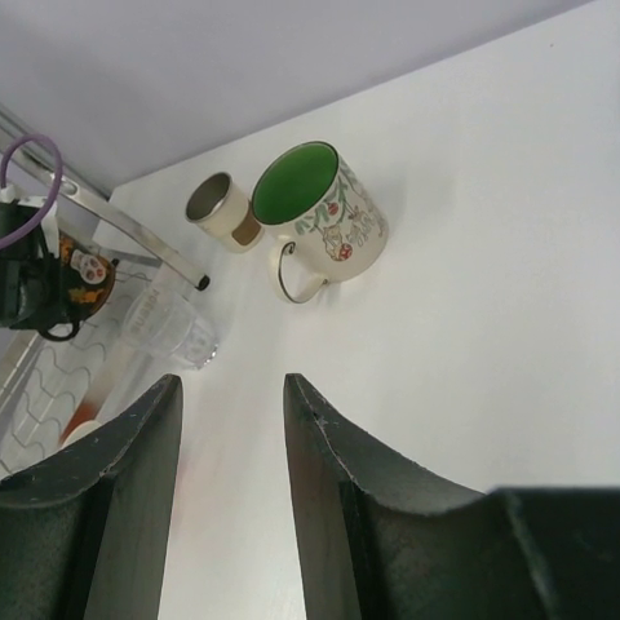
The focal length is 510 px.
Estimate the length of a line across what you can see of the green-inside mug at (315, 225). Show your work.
Actual size ≈ 14.2 cm
Edges: (280, 156), (343, 279)
Size in the image = √((343 − 280)² + (279 − 156)²) = 138 px
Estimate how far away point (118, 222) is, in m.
0.595
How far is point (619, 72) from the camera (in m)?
0.449
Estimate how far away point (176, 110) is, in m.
0.806
